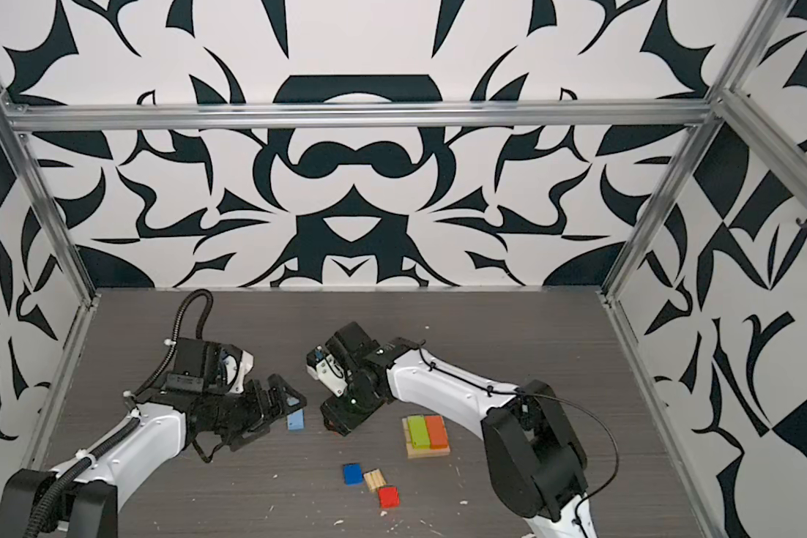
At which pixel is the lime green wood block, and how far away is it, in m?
(417, 424), 0.992 m
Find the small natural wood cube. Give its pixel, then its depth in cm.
(375, 479), 93.5 cm
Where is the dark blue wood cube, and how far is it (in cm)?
(353, 474), 94.3 cm
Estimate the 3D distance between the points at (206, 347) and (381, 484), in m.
0.389
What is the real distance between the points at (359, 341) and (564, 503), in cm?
36.1
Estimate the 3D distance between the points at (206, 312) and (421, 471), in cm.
45.3
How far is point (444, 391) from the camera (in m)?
0.671
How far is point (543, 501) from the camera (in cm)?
58.8
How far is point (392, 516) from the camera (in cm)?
90.9
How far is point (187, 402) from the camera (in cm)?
66.4
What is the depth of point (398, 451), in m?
0.982
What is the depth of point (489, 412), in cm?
60.9
